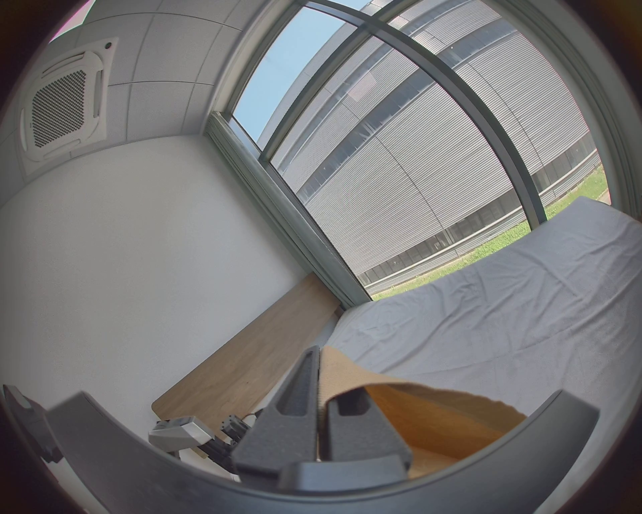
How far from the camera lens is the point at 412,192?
102.4 centimetres

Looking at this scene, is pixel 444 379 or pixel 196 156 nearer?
pixel 444 379

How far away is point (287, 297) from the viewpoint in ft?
4.216

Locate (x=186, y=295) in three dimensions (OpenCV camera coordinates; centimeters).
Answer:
(-83.3, 24.2, 89.9)

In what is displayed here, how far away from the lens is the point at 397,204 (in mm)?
1107

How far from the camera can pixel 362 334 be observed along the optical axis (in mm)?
1038

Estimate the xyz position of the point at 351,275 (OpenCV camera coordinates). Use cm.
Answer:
(27.6, 16.1, 152.5)

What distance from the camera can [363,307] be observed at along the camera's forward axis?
1369mm

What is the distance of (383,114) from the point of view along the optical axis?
2.949 feet

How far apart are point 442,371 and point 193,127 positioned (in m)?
2.753

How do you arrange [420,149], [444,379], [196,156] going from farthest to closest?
1. [196,156]
2. [420,149]
3. [444,379]

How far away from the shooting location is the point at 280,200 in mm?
1379

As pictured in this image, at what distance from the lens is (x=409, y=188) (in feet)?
3.349

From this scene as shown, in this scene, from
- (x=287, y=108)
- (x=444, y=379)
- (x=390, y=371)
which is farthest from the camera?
(x=287, y=108)

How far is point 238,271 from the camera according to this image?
3.951 feet

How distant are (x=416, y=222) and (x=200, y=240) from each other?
5.062ft

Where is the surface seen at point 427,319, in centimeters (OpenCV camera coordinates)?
(53.8, 31.3, 75.9)

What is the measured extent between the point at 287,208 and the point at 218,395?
1368mm

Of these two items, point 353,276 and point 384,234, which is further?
point 353,276

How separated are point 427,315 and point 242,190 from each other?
5.964ft

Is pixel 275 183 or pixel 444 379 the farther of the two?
pixel 275 183

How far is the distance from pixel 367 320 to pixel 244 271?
966mm

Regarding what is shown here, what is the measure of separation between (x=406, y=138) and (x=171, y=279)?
1.735m
